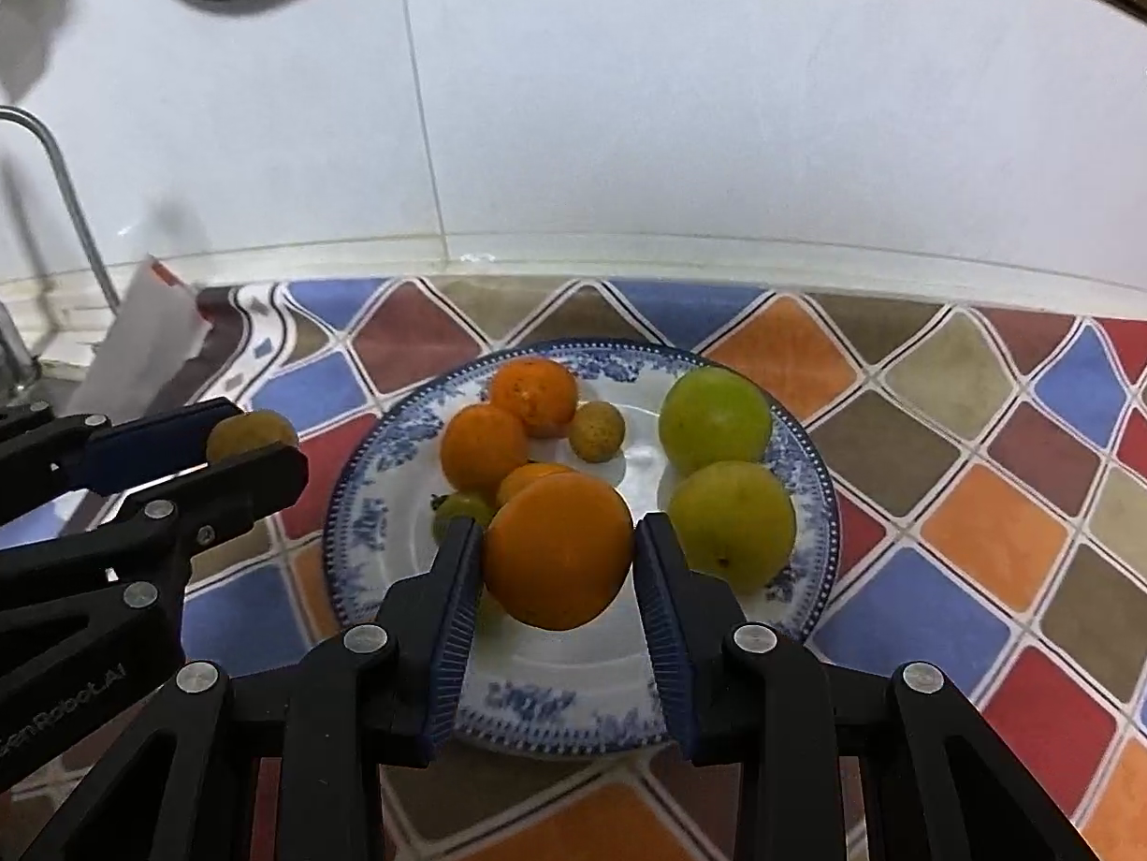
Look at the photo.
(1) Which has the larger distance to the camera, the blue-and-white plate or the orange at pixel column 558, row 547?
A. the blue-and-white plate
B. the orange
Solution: A.
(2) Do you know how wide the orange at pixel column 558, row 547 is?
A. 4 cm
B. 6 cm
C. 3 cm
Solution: C.
